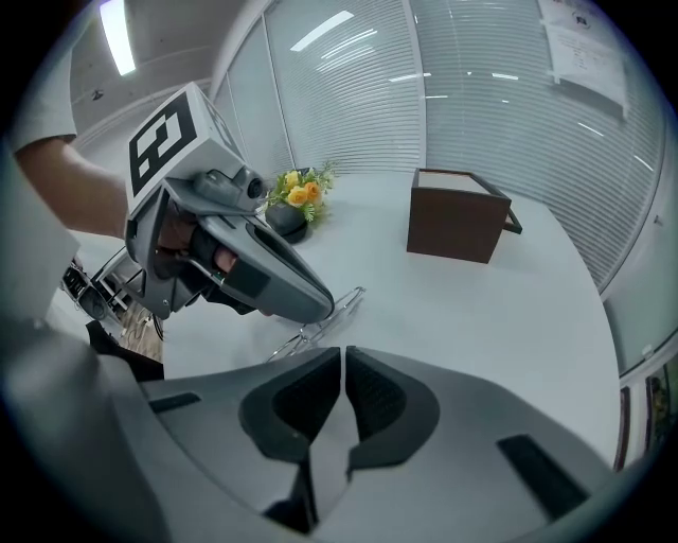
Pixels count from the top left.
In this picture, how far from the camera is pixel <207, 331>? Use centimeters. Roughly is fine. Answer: approximately 18 centimeters
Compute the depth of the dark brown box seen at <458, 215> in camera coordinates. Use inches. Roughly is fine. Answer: approximately 7 inches
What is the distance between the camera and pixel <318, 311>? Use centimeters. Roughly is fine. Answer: approximately 11 centimeters
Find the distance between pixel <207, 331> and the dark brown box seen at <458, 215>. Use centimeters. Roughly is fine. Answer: approximately 37 centimeters
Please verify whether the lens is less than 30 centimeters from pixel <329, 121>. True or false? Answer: false
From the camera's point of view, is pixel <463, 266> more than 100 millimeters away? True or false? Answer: true
